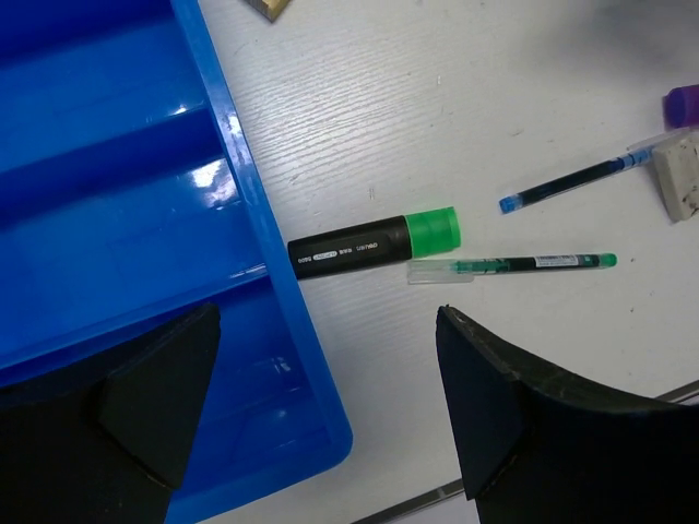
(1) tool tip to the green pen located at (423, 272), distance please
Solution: It measures 5.3 inches.
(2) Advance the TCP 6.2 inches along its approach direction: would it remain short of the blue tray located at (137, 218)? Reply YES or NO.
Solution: NO.
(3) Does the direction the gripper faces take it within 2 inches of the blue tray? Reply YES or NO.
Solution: NO.
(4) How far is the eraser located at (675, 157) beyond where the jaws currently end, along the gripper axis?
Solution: That'd be 5.6 inches.
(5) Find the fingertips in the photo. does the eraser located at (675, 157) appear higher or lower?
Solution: The eraser located at (675, 157) is higher in the photo.
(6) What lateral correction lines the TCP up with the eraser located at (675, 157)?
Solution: About 8.5 inches to the right, I think.
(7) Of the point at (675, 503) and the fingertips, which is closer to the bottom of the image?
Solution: The point at (675, 503) is closer to the bottom edge than the fingertips.
